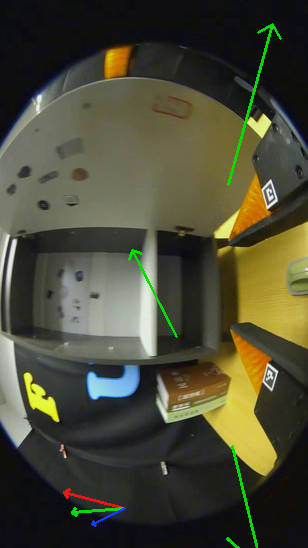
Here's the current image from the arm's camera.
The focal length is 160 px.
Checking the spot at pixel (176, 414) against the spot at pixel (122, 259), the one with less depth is the spot at pixel (176, 414).
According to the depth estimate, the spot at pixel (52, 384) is 57.8 cm from the camera.
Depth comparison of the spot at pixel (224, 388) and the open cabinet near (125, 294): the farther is the open cabinet near (125, 294).
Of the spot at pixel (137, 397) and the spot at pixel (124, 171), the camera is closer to the spot at pixel (124, 171).
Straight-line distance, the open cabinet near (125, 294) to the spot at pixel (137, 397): 55.6 cm.
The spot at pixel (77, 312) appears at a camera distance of 62.2 cm.
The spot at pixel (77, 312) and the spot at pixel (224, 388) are 73.1 cm apart.
